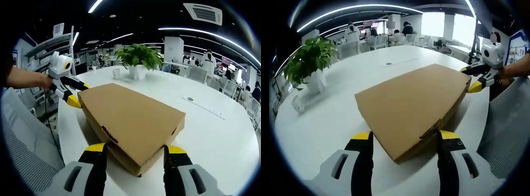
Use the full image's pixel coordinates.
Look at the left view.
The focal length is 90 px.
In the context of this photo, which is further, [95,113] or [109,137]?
[95,113]

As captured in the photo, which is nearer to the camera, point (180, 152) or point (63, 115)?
point (180, 152)

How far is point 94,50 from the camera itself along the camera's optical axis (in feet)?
17.456

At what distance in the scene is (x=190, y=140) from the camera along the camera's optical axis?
20.3 centimetres

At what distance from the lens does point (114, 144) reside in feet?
0.335

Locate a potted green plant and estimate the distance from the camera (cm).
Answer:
[139,57], 55.6 cm

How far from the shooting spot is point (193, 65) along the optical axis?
1303mm

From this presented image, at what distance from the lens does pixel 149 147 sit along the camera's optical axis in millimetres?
93

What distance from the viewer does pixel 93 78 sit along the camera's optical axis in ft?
2.666

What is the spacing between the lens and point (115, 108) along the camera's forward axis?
0.161 metres

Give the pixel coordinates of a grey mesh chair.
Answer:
(28, 155)

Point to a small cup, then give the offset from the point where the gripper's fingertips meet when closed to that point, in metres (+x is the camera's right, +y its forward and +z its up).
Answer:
[116,73], offset (-0.168, 0.588, 0.336)

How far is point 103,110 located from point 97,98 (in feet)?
0.190

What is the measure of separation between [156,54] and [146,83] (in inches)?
10.42

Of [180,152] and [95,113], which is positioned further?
[95,113]

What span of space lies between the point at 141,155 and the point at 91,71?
61.00 inches

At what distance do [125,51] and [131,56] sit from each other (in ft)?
0.241

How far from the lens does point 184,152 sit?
3.02 inches

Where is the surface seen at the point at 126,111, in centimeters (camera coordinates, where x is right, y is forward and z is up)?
(-1.5, 15.3, -1.1)

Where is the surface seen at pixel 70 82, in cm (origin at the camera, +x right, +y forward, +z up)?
(-23.5, 24.3, 8.3)
